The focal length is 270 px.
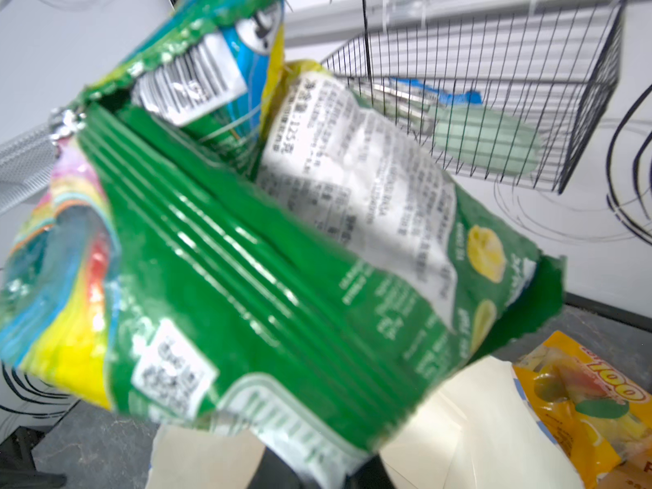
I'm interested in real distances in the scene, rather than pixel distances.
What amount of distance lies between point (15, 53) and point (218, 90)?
62.5 cm

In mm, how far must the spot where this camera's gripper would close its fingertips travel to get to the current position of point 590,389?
395

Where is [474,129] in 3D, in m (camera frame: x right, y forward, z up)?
(0.135, 0.254, 0.099)

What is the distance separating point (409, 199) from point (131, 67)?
0.072 meters

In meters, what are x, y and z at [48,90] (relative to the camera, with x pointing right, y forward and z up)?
(-0.469, 0.449, 0.245)

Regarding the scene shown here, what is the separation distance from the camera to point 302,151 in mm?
71

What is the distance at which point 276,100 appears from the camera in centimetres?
7.3

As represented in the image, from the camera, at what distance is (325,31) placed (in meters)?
0.417

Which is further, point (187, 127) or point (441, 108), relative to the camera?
point (441, 108)

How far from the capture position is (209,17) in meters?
0.060

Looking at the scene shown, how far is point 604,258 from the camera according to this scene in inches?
17.18

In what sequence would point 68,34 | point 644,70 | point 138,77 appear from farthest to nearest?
point 68,34 > point 644,70 > point 138,77

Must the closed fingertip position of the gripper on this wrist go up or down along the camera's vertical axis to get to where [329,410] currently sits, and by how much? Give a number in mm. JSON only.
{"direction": "up", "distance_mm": 19}

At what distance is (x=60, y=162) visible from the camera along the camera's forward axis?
0.059 metres

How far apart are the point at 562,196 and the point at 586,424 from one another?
0.285m

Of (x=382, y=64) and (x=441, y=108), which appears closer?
(x=441, y=108)

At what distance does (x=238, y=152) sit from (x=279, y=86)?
0.069 feet

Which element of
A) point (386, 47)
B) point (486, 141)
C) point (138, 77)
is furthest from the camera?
point (386, 47)

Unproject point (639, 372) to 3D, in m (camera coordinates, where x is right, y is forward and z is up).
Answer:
(0.432, 0.390, -0.165)

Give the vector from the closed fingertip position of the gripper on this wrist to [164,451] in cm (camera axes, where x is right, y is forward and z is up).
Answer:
(-11.9, 11.0, -9.6)

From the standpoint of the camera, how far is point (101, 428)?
50.0 cm

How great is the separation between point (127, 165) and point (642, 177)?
53.4 centimetres

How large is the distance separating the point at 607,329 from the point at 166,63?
2.028 ft

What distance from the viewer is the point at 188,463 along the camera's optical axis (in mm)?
216

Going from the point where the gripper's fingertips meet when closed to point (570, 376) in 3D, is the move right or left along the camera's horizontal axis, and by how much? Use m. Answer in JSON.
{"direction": "right", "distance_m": 0.290}

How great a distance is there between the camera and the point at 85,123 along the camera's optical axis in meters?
0.058

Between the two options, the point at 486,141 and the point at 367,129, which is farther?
the point at 486,141
